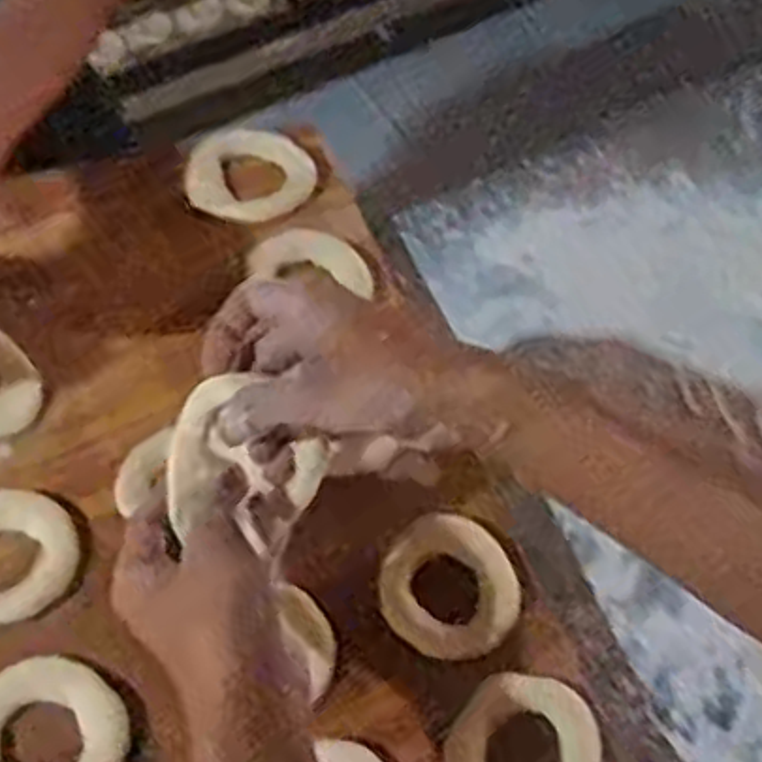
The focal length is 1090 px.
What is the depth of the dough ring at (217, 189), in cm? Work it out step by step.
Endpoints: (183, 176), (318, 176)
Actual size ≈ 9.2 cm
Apparent size = 318 - 183 = 135 px
Depth = focal length * actual size / apparent size = 1090 * 9.2 / 135 = 74.3 cm
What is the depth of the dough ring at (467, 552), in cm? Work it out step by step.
Endpoints: (449, 512), (449, 660)
Actual size ≈ 8.0 cm
Apparent size = 660 - 512 = 148 px
Depth = focal length * actual size / apparent size = 1090 * 8.0 / 148 = 58.9 cm
